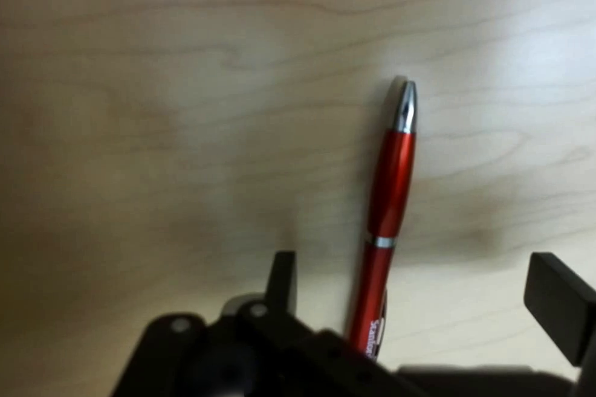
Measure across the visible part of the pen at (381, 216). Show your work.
True size: about 1.3 cm
Edge pixels: (367, 214), (402, 221)
Size in pixels = sqrt((402 - 367)^2 + (221 - 214)^2) = 36 px
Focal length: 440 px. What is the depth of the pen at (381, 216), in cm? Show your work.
Depth = focal length * true size / size in pixels = 440 * 1.3 / 36 = 15.9 cm
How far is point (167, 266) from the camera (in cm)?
16.8
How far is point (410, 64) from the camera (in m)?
0.144
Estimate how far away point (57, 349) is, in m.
0.180
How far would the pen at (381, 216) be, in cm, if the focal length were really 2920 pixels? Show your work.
Depth = focal length * true size / size in pixels = 2920 * 1.3 / 36 = 105.4 cm
